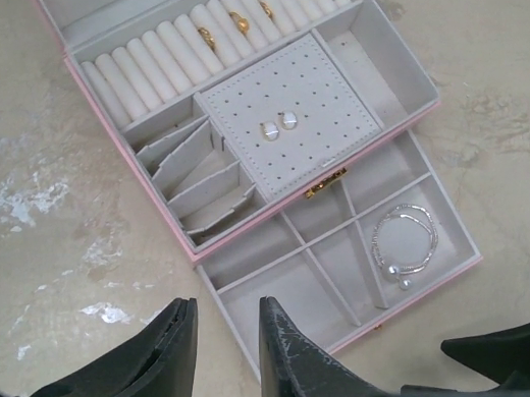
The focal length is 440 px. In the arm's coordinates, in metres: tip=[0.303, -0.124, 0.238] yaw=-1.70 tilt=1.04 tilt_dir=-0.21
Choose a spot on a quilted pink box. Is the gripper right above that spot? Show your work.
Quilted pink box: at (260, 91)
Going straight down, the gripper lands at: (203, 317)
Error right in the picture ~ 0.035 m
Error up in the picture ~ 0.163 m
Picture right, in the arm's axes = (cos(yaw), sin(yaw)) = (cos(-1.70), sin(-1.70)) = (-0.129, -0.992)
Picture up, in the arm's axes = (-sin(yaw), cos(yaw)) = (0.992, -0.129)
Move = error right * picture right + error up * picture up = 0.035 * (-0.129, -0.992) + 0.163 * (0.992, -0.129) = (0.157, -0.056) m
Target = tip + move = (0.303, -0.124) + (0.157, -0.056) = (0.460, -0.180) m
Distance to move = sqrt(0.157**2 + (-0.056)**2) = 0.167 m
Lined up (within 0.02 m)? 0.167 >= 0.02, so no
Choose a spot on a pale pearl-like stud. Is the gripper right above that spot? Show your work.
Pale pearl-like stud: at (269, 127)
Going straight down, the gripper lands at: (203, 317)
Error right in the picture ~ 0.041 m
Error up in the picture ~ 0.132 m
Picture right, in the arm's axes = (cos(yaw), sin(yaw)) = (cos(-1.70), sin(-1.70)) = (-0.129, -0.992)
Picture up, in the arm's axes = (-sin(yaw), cos(yaw)) = (0.992, -0.129)
Move = error right * picture right + error up * picture up = 0.041 * (-0.129, -0.992) + 0.132 * (0.992, -0.129) = (0.126, -0.058) m
Target = tip + move = (0.303, -0.124) + (0.126, -0.058) = (0.429, -0.182) m
Distance to move = sqrt(0.126**2 + (-0.058)**2) = 0.139 m
Lined up (within 0.02 m)? 0.139 >= 0.02, so no
